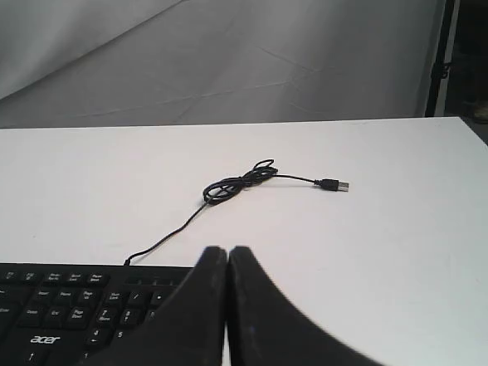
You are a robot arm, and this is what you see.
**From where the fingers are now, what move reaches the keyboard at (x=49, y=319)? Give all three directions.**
left: 13.6 centimeters, down: 14.2 centimeters, forward: 17.0 centimeters

